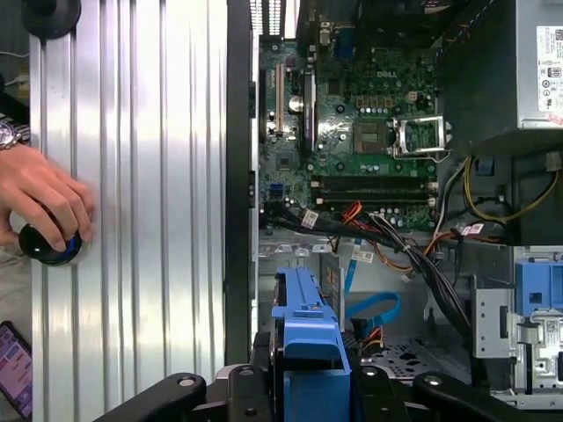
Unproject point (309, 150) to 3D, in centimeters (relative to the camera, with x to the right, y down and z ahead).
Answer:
(3.2, -7.0, 38.1)

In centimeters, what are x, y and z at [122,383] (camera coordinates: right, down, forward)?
(-20.7, 22.3, 45.7)

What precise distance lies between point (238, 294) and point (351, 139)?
0.860 feet

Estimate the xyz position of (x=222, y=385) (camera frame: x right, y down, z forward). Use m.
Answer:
(-0.018, 0.055, 0.112)

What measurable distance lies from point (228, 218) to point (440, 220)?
289 mm

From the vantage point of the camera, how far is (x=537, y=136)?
0.34 m

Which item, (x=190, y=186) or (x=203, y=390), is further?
(x=190, y=186)

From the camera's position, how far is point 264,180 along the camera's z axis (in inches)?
17.45

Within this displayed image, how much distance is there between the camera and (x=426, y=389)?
105 mm

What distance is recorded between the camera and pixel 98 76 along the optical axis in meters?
0.46

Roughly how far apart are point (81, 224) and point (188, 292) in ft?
0.52

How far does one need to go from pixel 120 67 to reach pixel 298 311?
45.7 cm

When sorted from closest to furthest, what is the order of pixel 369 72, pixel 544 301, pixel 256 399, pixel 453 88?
pixel 256 399 → pixel 544 301 → pixel 453 88 → pixel 369 72

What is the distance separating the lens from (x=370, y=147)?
44.7cm

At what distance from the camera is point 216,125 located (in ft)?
1.53

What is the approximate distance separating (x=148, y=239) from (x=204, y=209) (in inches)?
3.31

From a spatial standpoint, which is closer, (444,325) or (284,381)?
(284,381)

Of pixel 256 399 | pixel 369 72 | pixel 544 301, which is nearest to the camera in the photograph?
pixel 256 399

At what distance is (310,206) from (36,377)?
424 mm

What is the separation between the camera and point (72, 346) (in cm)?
45.5

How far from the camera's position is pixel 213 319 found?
0.46 m

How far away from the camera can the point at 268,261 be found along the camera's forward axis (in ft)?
1.50

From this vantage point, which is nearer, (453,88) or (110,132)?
(453,88)
